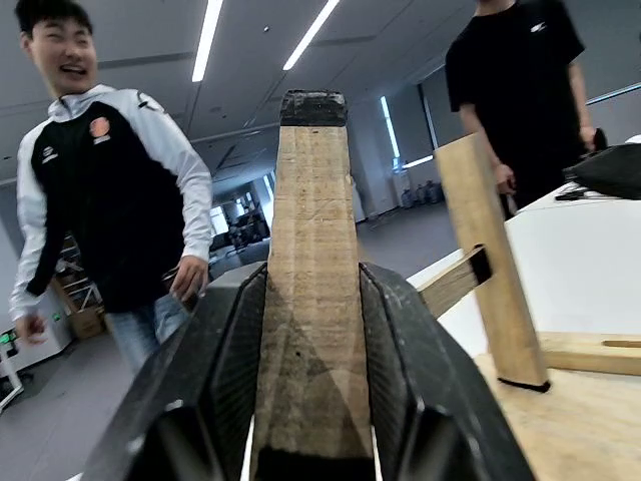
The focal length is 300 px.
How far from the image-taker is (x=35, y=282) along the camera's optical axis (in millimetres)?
1007

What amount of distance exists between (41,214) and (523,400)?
54.38 inches

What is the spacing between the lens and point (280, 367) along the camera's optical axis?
0.265 ft

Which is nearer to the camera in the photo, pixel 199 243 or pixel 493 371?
pixel 493 371

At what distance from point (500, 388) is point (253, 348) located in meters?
0.268

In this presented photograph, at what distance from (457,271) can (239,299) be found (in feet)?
0.681

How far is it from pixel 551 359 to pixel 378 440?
0.301 metres

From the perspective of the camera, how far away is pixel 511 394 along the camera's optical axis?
9.92 inches

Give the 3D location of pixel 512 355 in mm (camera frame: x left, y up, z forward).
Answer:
(-161, -83, 256)

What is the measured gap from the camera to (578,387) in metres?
0.235

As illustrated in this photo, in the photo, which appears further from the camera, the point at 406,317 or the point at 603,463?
the point at 603,463

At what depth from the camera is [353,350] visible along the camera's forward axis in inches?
3.22

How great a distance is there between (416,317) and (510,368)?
25.3 cm

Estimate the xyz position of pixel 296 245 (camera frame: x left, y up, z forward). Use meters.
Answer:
(0.008, 0.004, 0.099)

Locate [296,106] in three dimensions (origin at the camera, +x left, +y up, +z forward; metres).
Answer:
(0.010, 0.067, 0.135)

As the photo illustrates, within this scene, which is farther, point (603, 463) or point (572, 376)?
point (572, 376)

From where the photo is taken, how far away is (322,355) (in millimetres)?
82

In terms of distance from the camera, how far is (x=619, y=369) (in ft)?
0.808

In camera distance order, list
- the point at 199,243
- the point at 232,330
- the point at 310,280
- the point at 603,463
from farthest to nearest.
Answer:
the point at 199,243 → the point at 603,463 → the point at 310,280 → the point at 232,330

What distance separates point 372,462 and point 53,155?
132.3cm

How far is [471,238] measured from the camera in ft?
0.851

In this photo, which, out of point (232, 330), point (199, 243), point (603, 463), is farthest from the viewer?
point (199, 243)

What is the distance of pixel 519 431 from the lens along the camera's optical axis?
0.714 feet
